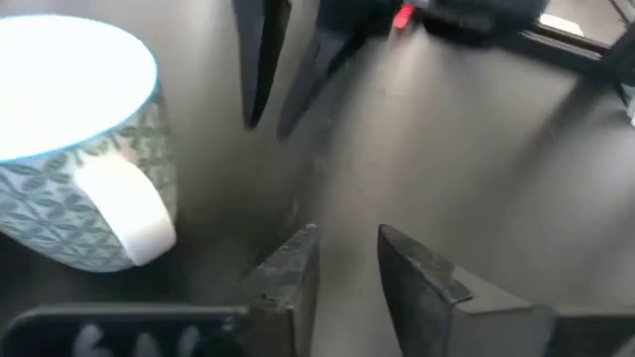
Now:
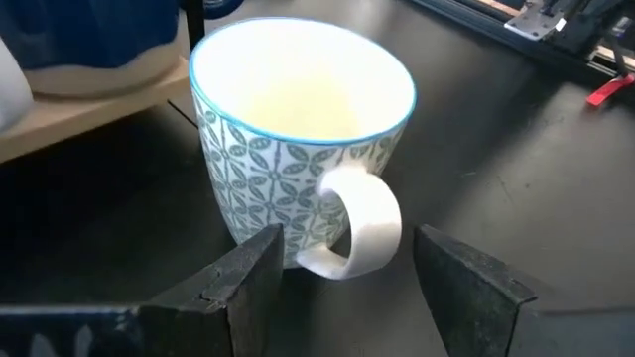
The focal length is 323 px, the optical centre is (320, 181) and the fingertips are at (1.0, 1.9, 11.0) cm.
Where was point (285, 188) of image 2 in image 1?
[44, 204]
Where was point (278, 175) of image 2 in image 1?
[22, 194]
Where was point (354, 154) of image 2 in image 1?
[93, 152]
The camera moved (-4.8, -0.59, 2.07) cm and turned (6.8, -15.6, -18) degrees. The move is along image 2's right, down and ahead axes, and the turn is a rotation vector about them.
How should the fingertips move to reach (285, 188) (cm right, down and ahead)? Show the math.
In image 1: (44, 204)
Lens distortion: small
Corrected for the turn = (44, 204) rotated by (-6.8, 15.6, 18) degrees = (169, 175)
Parallax in x = 169 - 285 = -116 px
Pixels from centre = 169 - 320 = -151 px
Depth = (focal length * move right - pixels from centre * move ahead) / parallax = (323 * (-4.8) - (-151) * 2.07) / (-116) = (-1550.4 - (-312.57)) / (-116) = -1237.83 / (-116) = 10.7 cm
Right of the camera = (x - centre x) * depth / focal length = (285 - 320) * 10.7 / 323 = -1.2 cm
Down from the camera = (y - centre y) * depth / focal length = (188 - 181) * 10.7 / 323 = 0.2 cm
Offset = (right, down, depth) - fingertips = (-1.2, 0.2, 10.7) - (1.0, 1.9, 11.0) = (-2.2, -1.7, -0.3) cm
Would the fingertips close on that exact spot? maybe
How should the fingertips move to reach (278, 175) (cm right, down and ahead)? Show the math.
In image 1: (22, 194)
Lens distortion: small
Corrected for the turn = (22, 194) rotated by (-6.8, 15.6, 18) degrees = (157, 162)
Parallax in x = 157 - 278 = -121 px
Pixels from centre = 157 - 320 = -163 px
Depth = (focal length * move right - pixels from centre * move ahead) / parallax = (323 * (-4.8) - (-163) * 2.07) / (-121) = (-1550.4 - (-337.41)) / (-121) = -1212.99 / (-121) = 10.0 cm
Right of the camera = (x - centre x) * depth / focal length = (278 - 320) * 10.0 / 323 = -1.3 cm
Down from the camera = (y - centre y) * depth / focal length = (175 - 181) * 10.0 / 323 = -0.2 cm
Offset = (right, down, depth) - fingertips = (-1.3, -0.2, 10.0) - (1.0, 1.9, 11.0) = (-2.3, -2.1, -1.0) cm
Would the fingertips close on that exact spot? no
